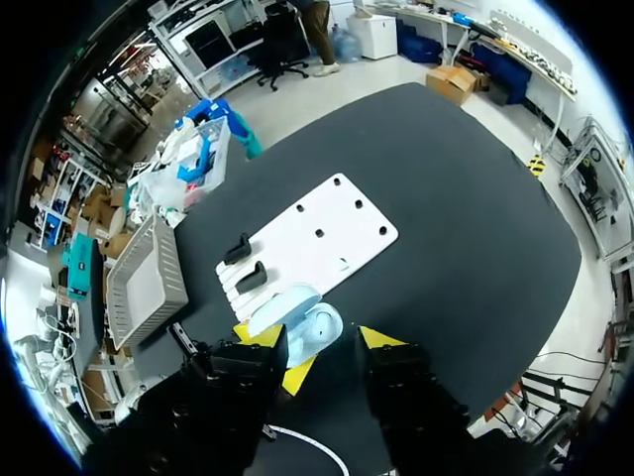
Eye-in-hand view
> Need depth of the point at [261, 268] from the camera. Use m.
Roughly 0.308 meters
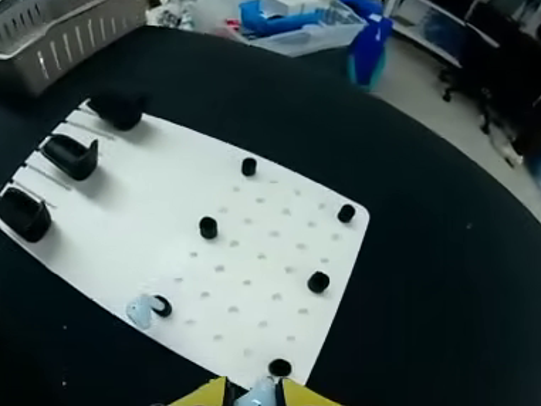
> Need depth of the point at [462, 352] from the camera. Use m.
Roughly 0.187 meters
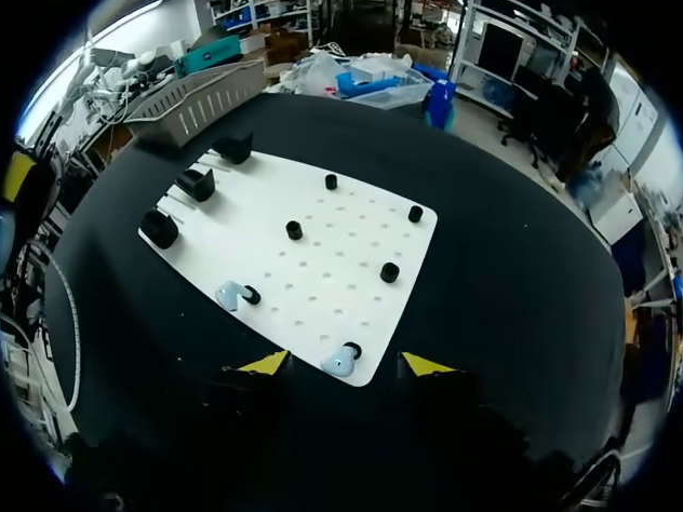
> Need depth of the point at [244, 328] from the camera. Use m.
Roughly 0.155 meters
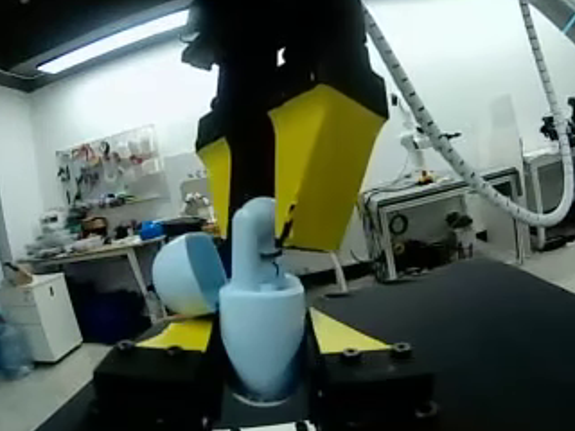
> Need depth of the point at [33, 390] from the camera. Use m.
Roughly 1.827 meters
